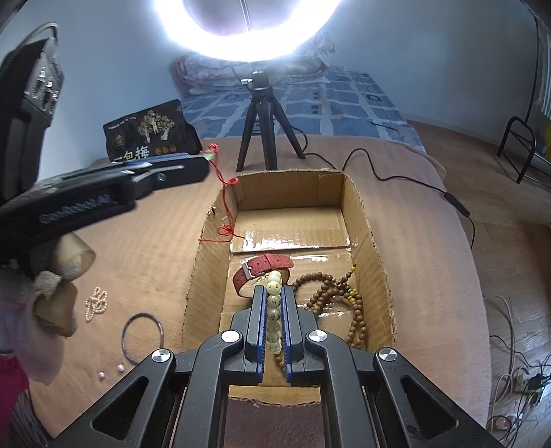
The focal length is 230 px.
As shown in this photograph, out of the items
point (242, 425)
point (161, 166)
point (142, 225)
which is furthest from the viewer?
point (142, 225)

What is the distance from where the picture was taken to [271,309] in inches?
4.71

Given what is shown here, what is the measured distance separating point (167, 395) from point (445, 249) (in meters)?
0.35

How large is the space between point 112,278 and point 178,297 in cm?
14.2

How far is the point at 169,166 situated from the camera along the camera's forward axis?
12.8 centimetres

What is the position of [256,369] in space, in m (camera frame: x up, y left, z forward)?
(-0.046, 0.006, 0.061)

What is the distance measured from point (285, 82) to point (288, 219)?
89.5 centimetres

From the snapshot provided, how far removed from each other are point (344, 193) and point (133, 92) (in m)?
0.95

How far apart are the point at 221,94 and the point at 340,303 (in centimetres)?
102.3

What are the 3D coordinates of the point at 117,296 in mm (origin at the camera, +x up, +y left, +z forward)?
(-105, 236, 264)

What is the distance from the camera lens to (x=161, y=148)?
0.43m

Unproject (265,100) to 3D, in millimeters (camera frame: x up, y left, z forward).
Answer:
(183, 14, 297)

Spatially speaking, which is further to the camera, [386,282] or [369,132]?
[369,132]

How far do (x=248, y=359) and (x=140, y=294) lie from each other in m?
0.27

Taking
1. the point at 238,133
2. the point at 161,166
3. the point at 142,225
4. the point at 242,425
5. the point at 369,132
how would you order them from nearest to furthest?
the point at 161,166, the point at 242,425, the point at 142,225, the point at 369,132, the point at 238,133

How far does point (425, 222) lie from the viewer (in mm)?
297

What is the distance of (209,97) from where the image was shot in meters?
0.90

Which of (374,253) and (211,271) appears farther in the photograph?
(211,271)

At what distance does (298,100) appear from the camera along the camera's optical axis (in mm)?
728

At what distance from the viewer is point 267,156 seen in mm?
336

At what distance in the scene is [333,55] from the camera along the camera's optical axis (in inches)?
44.17

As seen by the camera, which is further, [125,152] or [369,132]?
[369,132]

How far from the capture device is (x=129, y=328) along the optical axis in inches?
9.01
